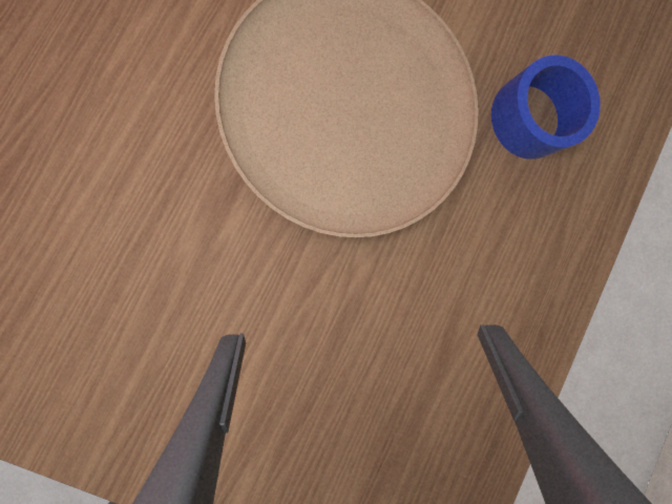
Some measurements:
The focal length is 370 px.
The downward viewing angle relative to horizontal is 81 degrees.
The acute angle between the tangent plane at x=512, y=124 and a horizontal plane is 90 degrees.
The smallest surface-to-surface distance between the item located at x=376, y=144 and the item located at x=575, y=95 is 3.0 cm.
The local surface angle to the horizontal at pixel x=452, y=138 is 22 degrees.
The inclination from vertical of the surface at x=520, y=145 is 0 degrees.
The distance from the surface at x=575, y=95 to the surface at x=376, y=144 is 23.2 cm.
